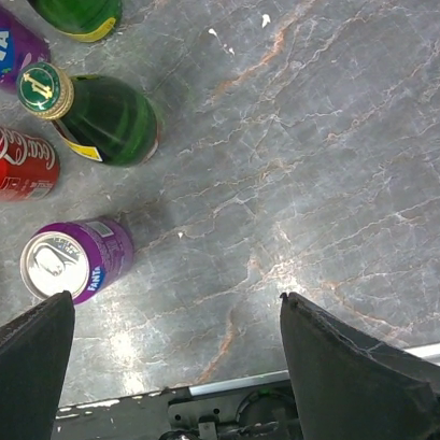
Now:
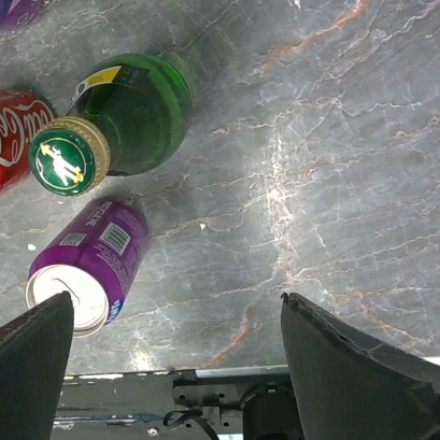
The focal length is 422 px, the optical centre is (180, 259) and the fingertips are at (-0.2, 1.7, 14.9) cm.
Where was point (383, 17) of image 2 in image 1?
[296, 52]
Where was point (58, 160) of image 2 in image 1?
[35, 85]
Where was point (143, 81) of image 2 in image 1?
[114, 86]
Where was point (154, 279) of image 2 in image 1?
[142, 291]
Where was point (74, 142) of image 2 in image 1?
[46, 70]
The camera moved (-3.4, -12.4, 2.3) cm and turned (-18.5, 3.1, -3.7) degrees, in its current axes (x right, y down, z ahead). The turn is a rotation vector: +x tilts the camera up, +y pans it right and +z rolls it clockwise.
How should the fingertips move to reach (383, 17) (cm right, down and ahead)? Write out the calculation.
Same point in image 1: (296, 52)
Lens distortion: small
With the camera's turn undone = (296, 52) rotated by (18.5, -3.1, 3.7) degrees = (319, -141)
Disparity in y = -141 - 17 = -158 px
Pixels from centre = -141 - 259 = -400 px
Depth = (focal length * move down - pixels from centre * move ahead) / disparity = (422 * (-12.4) - (-400) * 2.3) / (-158) = (-5232.8 - (-920)) / (-158) = -4312.8 / (-158) = 27.3 cm
Right of the camera ≈ 13.3 cm
Down from the camera ≈ -15.9 cm
Offset = (right, down, depth) - fingertips = (13.3, -15.9, 27.3) - (-0.2, 1.7, 14.9) = (13.5, -17.6, 12.4) cm
Would the fingertips close on that exact spot? no
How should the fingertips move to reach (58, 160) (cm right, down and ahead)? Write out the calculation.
Same point in image 1: (35, 85)
Lens distortion: small
With the camera's turn undone = (35, 85) rotated by (18.5, -3.1, 3.7) degrees = (-9, -127)
Disparity in y = -127 - 160 = -287 px
Pixels from centre = -127 - 259 = -386 px
Depth = (focal length * move down - pixels from centre * move ahead) / disparity = (422 * (-12.4) - (-386) * 2.3) / (-287) = (-5232.8 - (-887.8)) / (-287) = -4345 / (-287) = 15.1 cm
Right of the camera = (x - centre x) * depth / focal length = (58 - 180) * 15.1 / 422 = -4.4 cm
Down from the camera = (y - centre y) * depth / focal length = (160 - 259) * 15.1 / 422 = -3.5 cm
Offset = (right, down, depth) - fingertips = (-4.4, -3.5, 15.1) - (-0.2, 1.7, 14.9) = (-4.2, -5.2, 0.2) cm
Would the fingertips close on that exact spot? no
